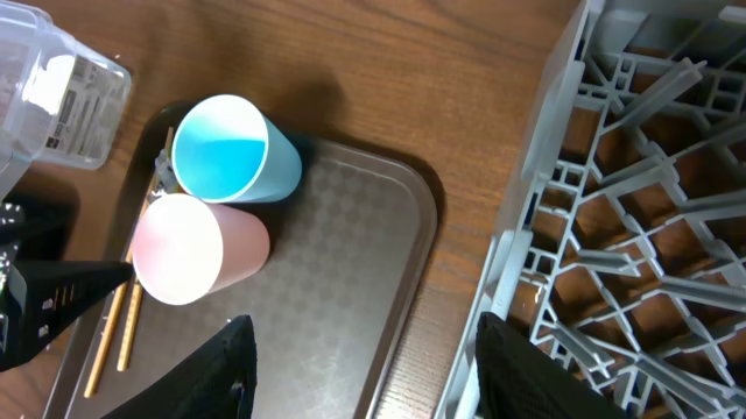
**Question:** Suppose the picture is rotated 360 degrees. Which side of the gripper would the light blue cup near 237,158 then be on, left or right?
**Answer:** left

**Question:** Suppose a half-photo thumbnail must exclude the light blue cup near 237,158. Which half, right or left, should it show?
**Answer:** right

**Question:** Which side should I shove the pink cup near 201,242 from, right or left, so it slides out of the frame across the closer side edge?
**Answer:** right

**Question:** Treating the picture as a map oriented with north at the top, which is further south: the pink cup near 201,242 or the light blue cup near 237,158?
**Answer:** the pink cup

**Question:** Reading the picture upward from its lower edge, which comes last, the pink cup near 201,242 or the light blue cup near 237,158?
**Answer:** the light blue cup

